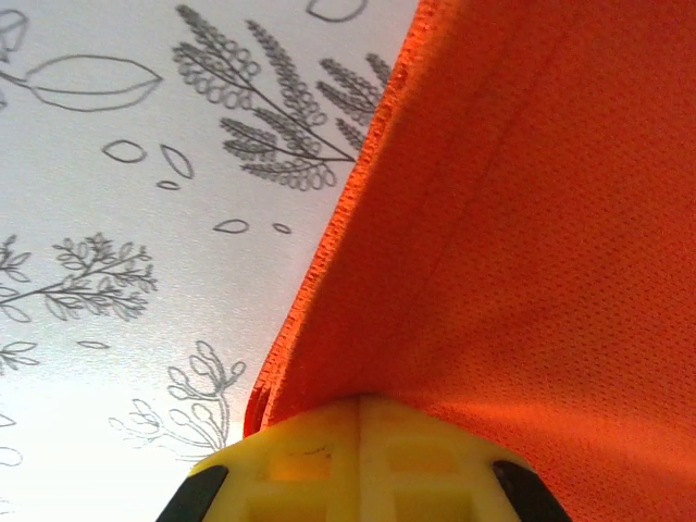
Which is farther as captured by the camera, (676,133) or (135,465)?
(135,465)

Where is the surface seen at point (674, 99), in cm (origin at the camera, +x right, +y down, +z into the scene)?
(5.5, -2.7, 7.1)

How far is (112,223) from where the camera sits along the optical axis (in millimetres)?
76

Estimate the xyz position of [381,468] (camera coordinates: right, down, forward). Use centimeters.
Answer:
(0.4, 3.1, 6.3)

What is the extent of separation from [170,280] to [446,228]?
53 millimetres

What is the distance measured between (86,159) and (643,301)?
0.107 metres

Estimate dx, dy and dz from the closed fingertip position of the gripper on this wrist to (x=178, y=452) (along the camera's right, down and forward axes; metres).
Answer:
(-0.041, 0.010, 0.003)

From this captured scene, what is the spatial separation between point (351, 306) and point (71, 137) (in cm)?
5.6

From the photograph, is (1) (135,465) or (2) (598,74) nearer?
(2) (598,74)

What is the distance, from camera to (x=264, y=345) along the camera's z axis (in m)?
0.087

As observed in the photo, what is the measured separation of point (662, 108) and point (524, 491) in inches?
2.60

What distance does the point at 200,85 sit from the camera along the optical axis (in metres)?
0.068

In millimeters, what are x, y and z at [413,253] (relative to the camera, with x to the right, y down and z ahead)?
(11, -1, 78)

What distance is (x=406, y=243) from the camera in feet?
0.253

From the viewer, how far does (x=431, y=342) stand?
84 mm

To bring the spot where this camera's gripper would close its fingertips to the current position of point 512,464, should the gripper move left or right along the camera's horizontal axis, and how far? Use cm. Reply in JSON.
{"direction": "right", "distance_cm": 2.2}

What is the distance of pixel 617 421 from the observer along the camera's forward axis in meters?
0.095

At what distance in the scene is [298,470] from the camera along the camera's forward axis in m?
0.066

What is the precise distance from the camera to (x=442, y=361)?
0.282 feet

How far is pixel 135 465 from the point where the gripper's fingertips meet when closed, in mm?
54

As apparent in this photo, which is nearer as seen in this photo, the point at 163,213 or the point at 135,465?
the point at 163,213

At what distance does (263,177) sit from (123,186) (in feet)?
0.081

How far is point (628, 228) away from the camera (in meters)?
0.079

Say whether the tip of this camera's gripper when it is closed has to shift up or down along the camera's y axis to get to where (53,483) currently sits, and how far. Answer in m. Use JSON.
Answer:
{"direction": "down", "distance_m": 0.017}
